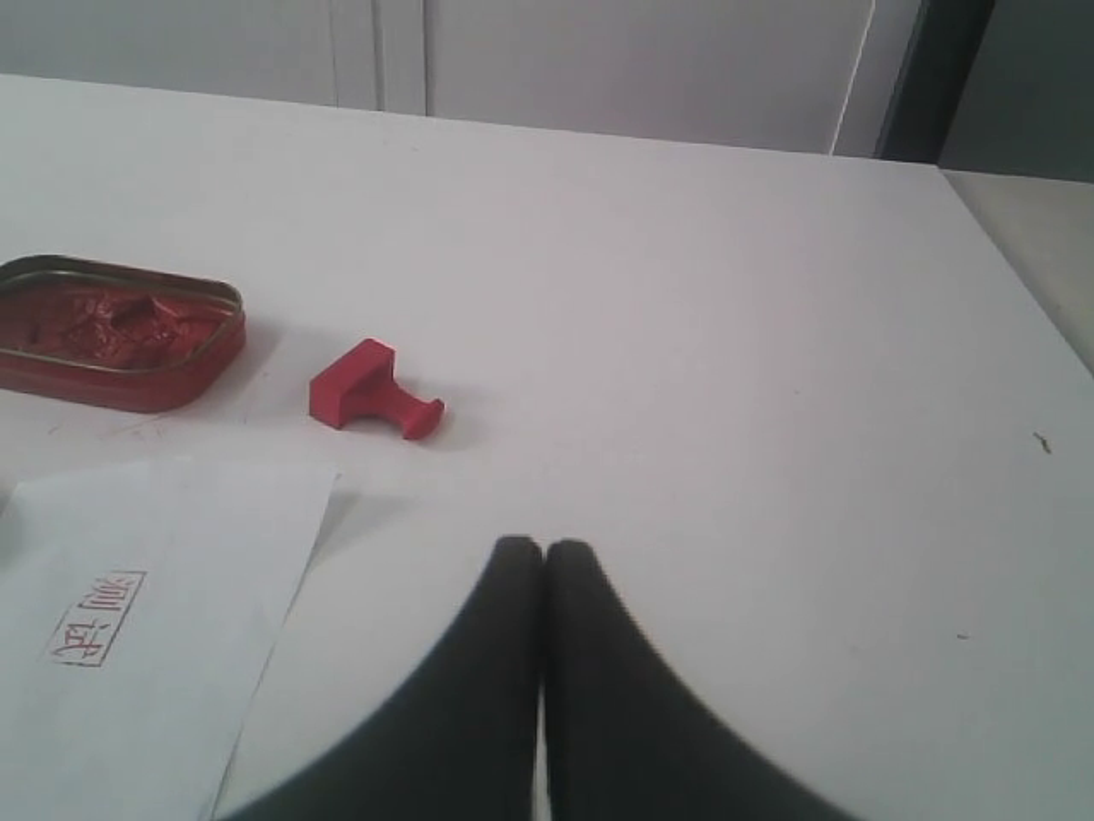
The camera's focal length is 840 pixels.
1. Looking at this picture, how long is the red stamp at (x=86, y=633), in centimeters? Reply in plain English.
Roughly 3.6 centimeters.
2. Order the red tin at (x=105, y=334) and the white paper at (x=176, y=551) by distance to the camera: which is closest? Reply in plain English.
It's the white paper.
